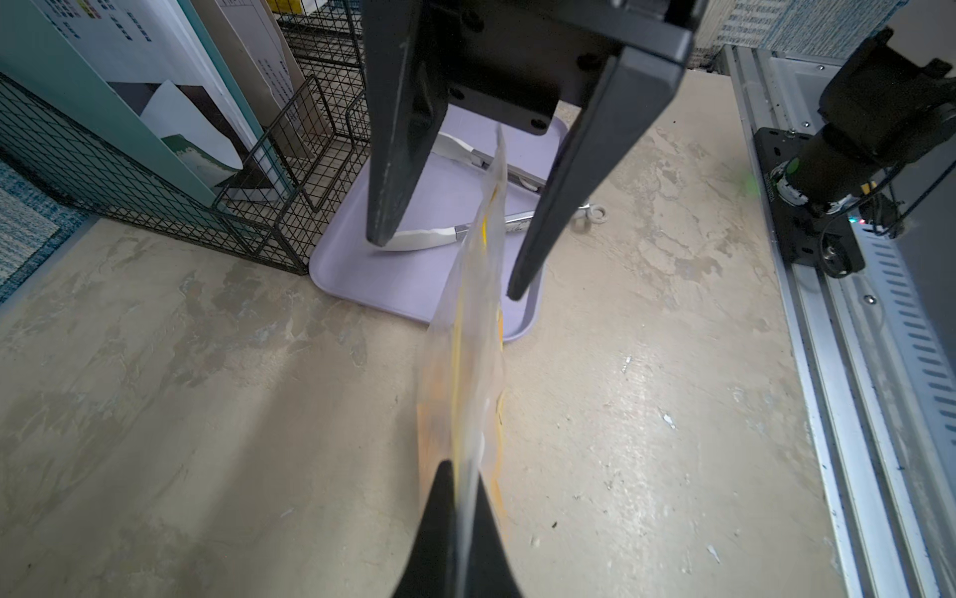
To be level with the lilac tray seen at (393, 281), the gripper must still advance 22.9 centimeters.
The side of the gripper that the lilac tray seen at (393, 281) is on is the left.
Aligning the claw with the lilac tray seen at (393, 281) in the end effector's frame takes 6.8 centimeters left and 5.0 centimeters down.
